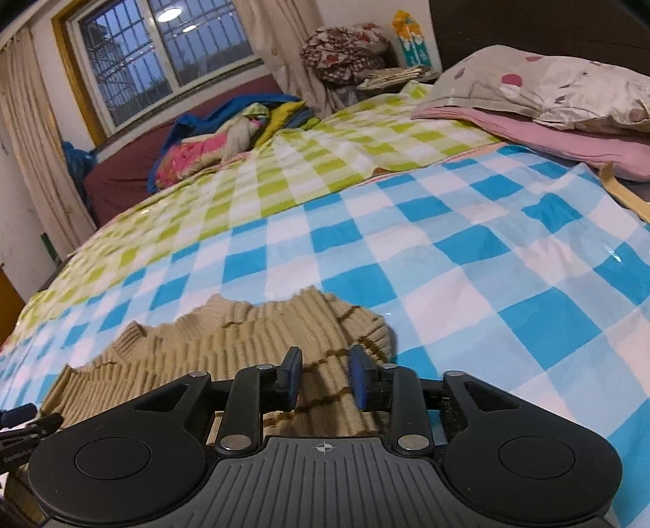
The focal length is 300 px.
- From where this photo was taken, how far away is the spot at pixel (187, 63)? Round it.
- Around 160 cm.
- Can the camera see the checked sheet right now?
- Yes.
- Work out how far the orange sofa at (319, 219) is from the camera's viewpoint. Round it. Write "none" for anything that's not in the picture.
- none
